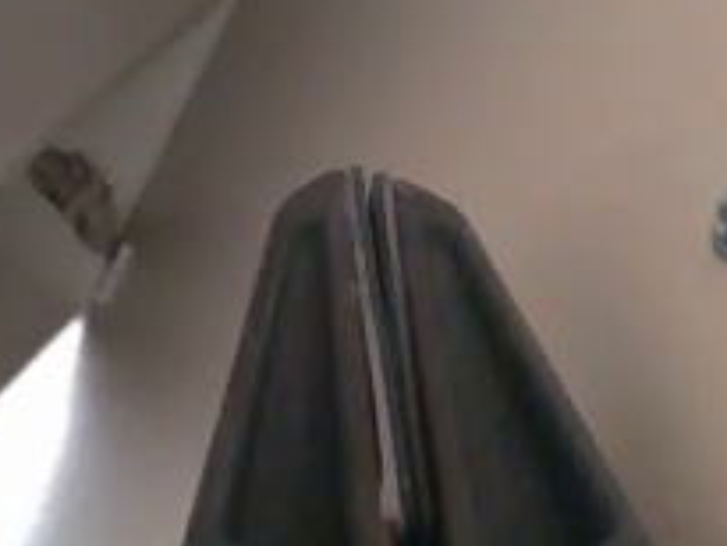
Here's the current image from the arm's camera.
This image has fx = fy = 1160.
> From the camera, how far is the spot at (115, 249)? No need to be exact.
~629 mm
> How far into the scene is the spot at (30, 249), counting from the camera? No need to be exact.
~668 mm
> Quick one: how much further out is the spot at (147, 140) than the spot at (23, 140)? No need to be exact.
~189 mm
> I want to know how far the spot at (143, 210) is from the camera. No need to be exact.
~599 mm
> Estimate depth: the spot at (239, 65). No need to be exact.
~489 mm
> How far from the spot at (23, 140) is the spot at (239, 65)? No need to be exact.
~116 mm
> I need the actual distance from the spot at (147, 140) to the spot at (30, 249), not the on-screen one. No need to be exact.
~125 mm
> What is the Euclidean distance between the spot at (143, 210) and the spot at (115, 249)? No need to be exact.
~42 mm
